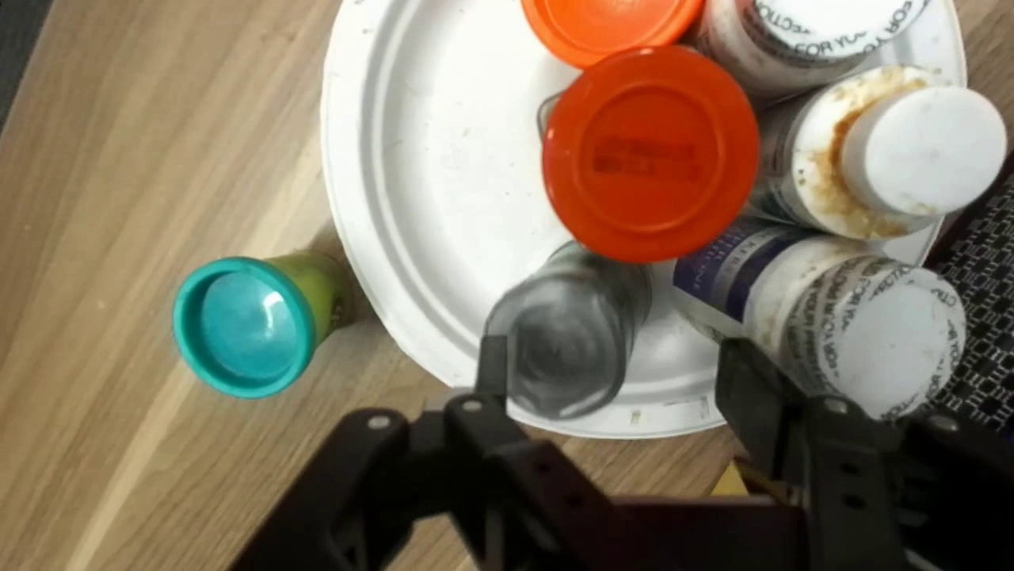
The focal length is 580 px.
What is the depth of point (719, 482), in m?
0.244
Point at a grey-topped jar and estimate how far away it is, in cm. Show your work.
Pixel: (567, 349)
Edge pixels: (493, 307), (630, 354)
Span in the image = sqrt((630 - 493)**2 + (354 - 307)**2) = 145 px
Real span ~ 4.0 cm
Depth = focal length * real span / span in the image = 580 * 4.0 / 145 = 16.0 cm
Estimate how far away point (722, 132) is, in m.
0.112
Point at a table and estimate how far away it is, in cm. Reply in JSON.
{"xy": [103, 237], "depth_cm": 26.2}
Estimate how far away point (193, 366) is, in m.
0.206
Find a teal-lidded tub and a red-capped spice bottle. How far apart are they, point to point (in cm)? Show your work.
Teal-lidded tub: at (244, 326), depth ~ 20.6 cm
Red-capped spice bottle: at (653, 154), depth ~ 11.6 cm
Gap in the image plane ~ 12.9 cm
Depth gap = 20.6 - 11.6 = 9.0 cm
Distance = sqrt(gap in the image plane**2 + depth gap**2) = sqrt(12.9**2 + 9.0**2) = 15.7 cm
